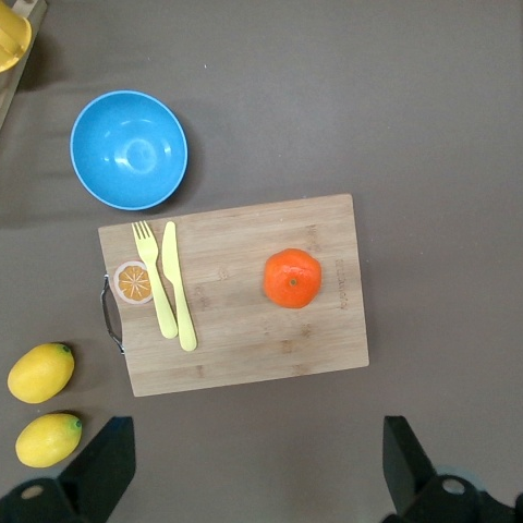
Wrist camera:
[INFO] tool tip to the orange at (291, 271): 340 mm.
